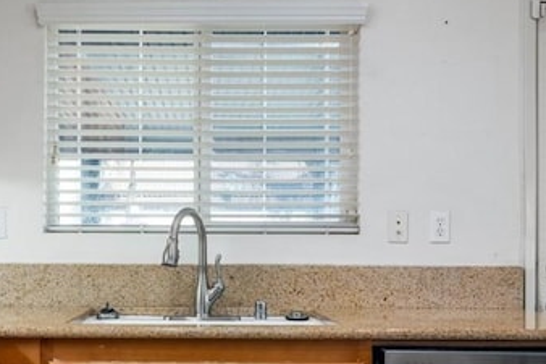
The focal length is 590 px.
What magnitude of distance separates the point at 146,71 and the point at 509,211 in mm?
1429

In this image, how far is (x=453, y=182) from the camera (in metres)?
2.28

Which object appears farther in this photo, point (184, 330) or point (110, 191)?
point (110, 191)

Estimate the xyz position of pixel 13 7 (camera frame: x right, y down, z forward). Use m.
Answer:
(-0.95, -0.64, 2.14)

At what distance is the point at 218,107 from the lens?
2202 mm

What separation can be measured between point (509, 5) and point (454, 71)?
0.32 metres

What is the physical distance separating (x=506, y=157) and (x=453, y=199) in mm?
247

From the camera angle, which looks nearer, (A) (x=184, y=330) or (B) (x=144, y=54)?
(A) (x=184, y=330)

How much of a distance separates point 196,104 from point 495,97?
1.10 meters

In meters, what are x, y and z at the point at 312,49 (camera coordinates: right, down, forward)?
(0.14, -0.48, 2.27)

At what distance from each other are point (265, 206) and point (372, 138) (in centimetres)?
46

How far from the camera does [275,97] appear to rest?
7.29 ft

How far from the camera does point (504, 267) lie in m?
2.25

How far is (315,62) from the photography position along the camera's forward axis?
226 centimetres

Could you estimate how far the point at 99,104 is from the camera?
2.16m

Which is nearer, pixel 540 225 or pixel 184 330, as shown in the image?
pixel 184 330

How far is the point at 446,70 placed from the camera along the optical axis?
7.61 ft

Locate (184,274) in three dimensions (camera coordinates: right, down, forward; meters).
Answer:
(-0.32, 0.33, 2.10)

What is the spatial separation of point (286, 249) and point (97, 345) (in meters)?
0.85

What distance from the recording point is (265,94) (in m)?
2.22

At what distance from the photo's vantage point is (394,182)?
225cm
